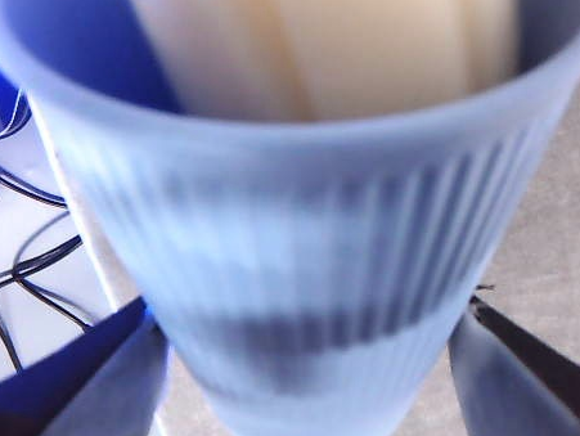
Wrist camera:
> What's the as-the-crow-flies distance from the cup at <301, 256> to the point at <503, 416>, in cm? Round it. Number only.
5
> For my depth test, please say which of the cup at <301, 256> and the point at <205, 351> is the farther object.
point at <205, 351>
> How far from the camera would you say the point at <246, 409> is, in cm? Round it. Number only.
11
